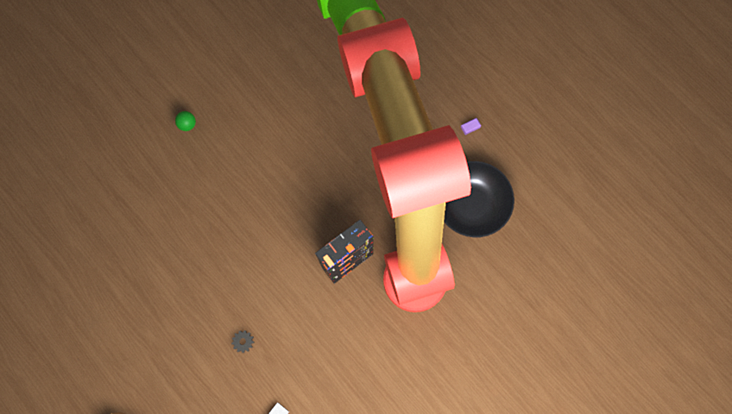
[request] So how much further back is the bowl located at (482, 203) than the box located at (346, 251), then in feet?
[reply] The bowl located at (482, 203) is farther by 0.7 feet.
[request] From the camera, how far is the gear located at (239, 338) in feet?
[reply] That's 4.2 feet.
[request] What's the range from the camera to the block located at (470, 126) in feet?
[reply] Roughly 4.5 feet.
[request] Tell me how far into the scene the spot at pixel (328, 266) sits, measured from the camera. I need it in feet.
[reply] About 3.8 feet.
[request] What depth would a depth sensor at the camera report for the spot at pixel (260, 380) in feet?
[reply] Depth: 4.2 feet.
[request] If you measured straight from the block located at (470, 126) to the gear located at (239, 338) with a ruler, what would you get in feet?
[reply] The distance is about 2.0 feet.
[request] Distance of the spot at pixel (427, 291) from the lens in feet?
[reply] Looks like 3.9 feet.
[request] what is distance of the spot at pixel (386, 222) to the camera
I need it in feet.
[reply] 4.4 feet from the camera.
